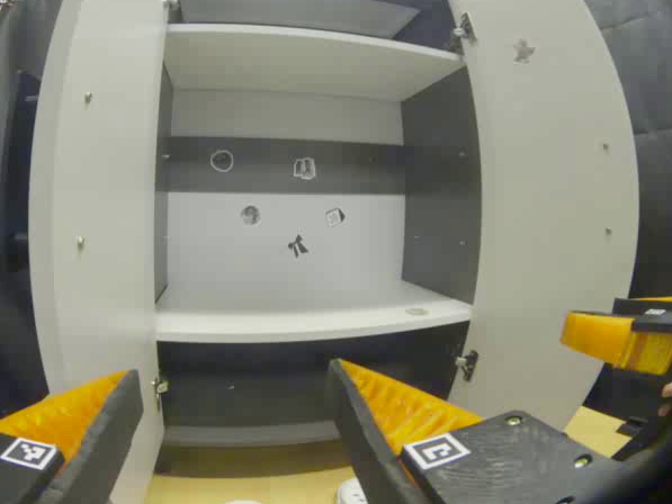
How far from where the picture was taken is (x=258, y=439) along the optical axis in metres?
0.450

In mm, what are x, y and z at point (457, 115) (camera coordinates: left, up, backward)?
(-229, 255, -571)

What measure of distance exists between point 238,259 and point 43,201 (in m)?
0.578

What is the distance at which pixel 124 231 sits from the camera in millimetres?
263

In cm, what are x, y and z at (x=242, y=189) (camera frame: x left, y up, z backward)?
(18.3, 14.0, -68.2)

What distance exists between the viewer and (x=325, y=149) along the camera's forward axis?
2.373ft

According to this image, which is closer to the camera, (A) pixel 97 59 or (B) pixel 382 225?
(A) pixel 97 59

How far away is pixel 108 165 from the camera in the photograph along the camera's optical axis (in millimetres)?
211

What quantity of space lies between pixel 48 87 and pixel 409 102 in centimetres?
73.2

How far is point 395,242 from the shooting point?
2.638 ft

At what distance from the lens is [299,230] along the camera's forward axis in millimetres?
732

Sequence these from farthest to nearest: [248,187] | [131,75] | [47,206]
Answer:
1. [248,187]
2. [131,75]
3. [47,206]

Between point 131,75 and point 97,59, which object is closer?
point 97,59

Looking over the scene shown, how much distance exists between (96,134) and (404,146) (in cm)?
68.9

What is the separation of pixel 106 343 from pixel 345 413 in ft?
0.600

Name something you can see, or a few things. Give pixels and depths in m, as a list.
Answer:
- tall white shoe cabinet (302, 315): 0.507 m

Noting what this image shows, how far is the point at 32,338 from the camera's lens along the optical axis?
2.077ft

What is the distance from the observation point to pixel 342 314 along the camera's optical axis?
1.707ft
